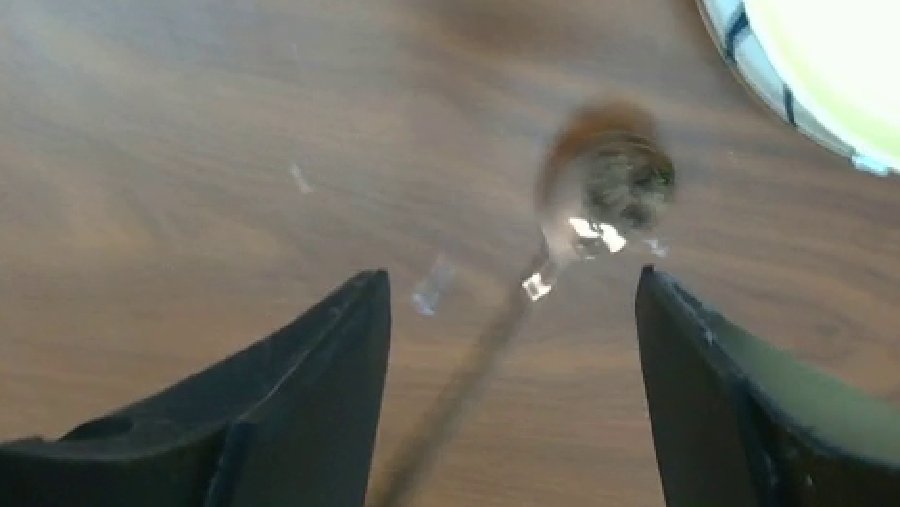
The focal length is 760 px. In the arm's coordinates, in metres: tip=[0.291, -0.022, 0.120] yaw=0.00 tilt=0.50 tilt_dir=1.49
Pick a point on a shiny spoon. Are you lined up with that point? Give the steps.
Shiny spoon: pixel (607, 179)
Where the gripper would land: (500, 120)
Offset right in the picture ≈ 0.037 m
Offset up in the picture ≈ -0.022 m
Picture right, in the arm's axes = (cos(yaw), sin(yaw)) = (cos(0.00), sin(0.00)) = (1.000, 0.000)
Picture up, in the arm's axes = (-sin(yaw), cos(yaw)) = (0.000, 1.000)
Move = offset right · picture right + offset up · picture up = 0.037 · (1.000, 0.000) + (-0.022) · (0.000, 1.000) = (0.037, -0.022) m
Goal = tip + move = (0.291, -0.022) + (0.037, -0.022) = (0.328, -0.044) m
Distance to move = √(0.037² + (-0.022)²) = 0.043 m
Lined up (within 0.02 m)? 0.043 ≥ 0.02, so no
